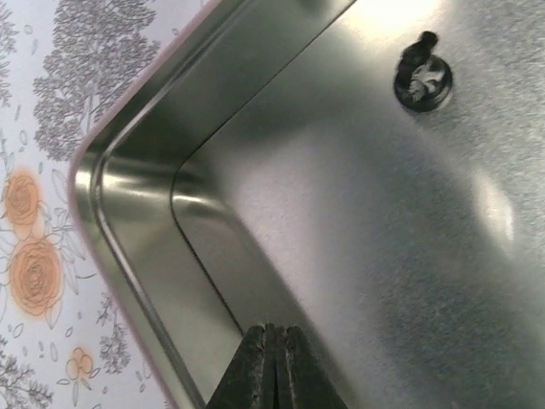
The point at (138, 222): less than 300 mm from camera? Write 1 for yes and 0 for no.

1

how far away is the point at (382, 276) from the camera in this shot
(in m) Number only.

0.141

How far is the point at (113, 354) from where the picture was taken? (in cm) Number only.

18.7

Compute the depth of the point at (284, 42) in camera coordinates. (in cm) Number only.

14.6

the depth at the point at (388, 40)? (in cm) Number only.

14.0

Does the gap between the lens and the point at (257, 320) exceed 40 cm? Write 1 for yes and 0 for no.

0

